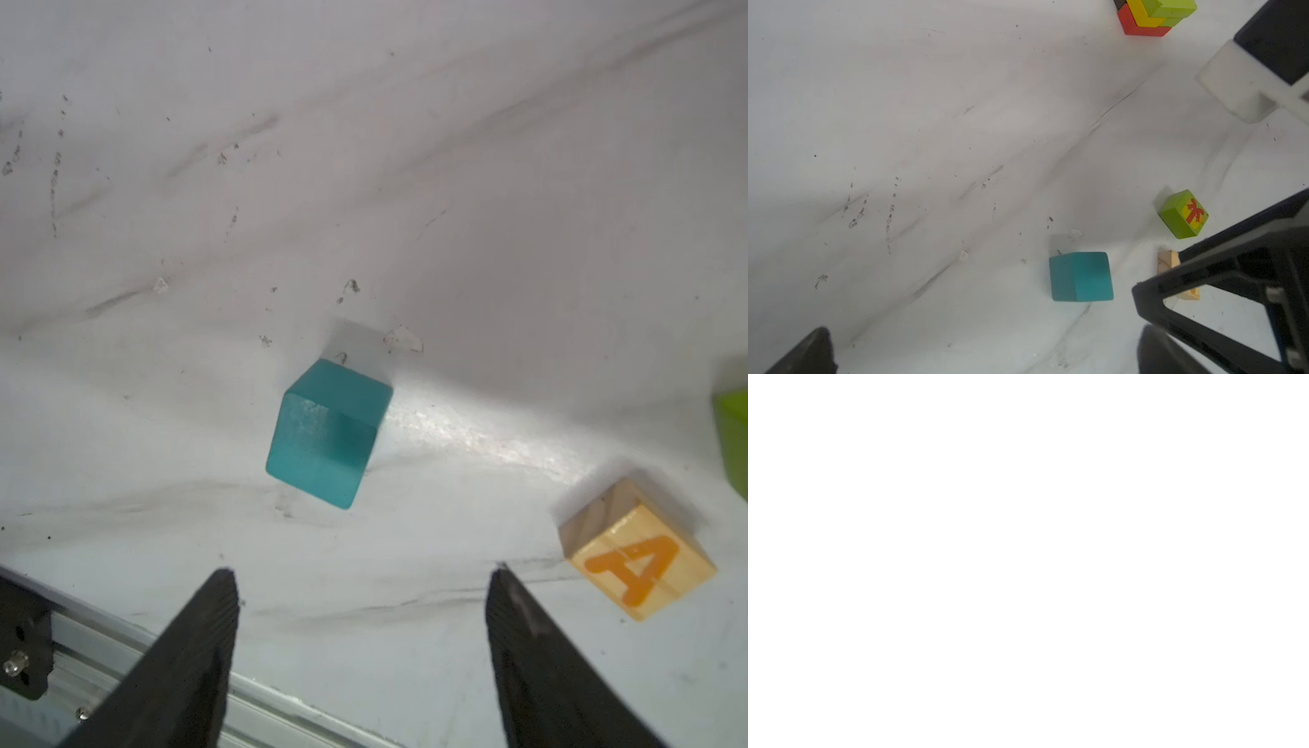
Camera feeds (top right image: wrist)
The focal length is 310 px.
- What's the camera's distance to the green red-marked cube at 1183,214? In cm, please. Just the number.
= 27.1
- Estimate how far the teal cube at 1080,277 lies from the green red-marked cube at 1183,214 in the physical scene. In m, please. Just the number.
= 0.129
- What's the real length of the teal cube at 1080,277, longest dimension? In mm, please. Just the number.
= 41
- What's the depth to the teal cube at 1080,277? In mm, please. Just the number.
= 208
